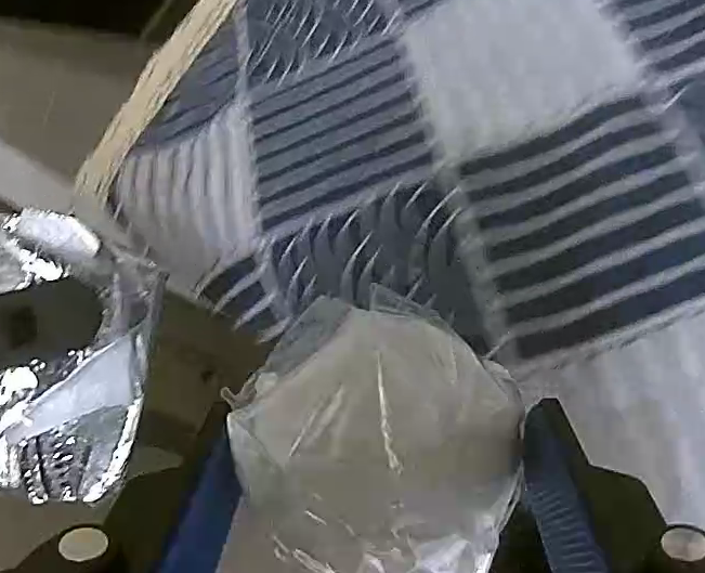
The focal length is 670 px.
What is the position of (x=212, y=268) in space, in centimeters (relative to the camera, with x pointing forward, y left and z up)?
(25.5, 5.4, 0.7)

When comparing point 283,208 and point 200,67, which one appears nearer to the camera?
point 283,208

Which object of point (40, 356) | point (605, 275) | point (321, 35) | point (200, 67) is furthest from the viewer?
point (200, 67)

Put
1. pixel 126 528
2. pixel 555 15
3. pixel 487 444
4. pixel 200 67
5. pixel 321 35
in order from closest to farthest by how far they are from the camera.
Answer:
pixel 126 528 < pixel 487 444 < pixel 555 15 < pixel 321 35 < pixel 200 67

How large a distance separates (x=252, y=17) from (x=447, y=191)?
0.507 ft

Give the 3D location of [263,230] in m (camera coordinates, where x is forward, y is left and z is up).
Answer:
(0.243, 0.033, 0.021)

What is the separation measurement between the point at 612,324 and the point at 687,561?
10.9cm

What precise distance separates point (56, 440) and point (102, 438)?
0.043ft

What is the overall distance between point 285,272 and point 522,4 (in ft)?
0.438

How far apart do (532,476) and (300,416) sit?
4.1 centimetres

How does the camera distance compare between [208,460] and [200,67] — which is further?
[200,67]

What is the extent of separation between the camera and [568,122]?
20.3 cm

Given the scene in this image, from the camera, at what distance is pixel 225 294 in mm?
253

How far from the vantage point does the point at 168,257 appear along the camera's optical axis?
0.899 ft

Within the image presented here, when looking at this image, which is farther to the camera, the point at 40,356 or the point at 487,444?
the point at 40,356

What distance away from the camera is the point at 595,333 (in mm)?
173

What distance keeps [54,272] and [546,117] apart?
0.516 ft

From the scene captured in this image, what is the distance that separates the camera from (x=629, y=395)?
0.163m

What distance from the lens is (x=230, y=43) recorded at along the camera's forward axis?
0.301 metres

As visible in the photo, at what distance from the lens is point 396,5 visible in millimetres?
259

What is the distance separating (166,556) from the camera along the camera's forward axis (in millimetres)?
81

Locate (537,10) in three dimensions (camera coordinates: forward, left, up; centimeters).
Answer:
(22.5, -6.8, 10.2)

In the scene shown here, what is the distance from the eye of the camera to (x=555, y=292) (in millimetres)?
183
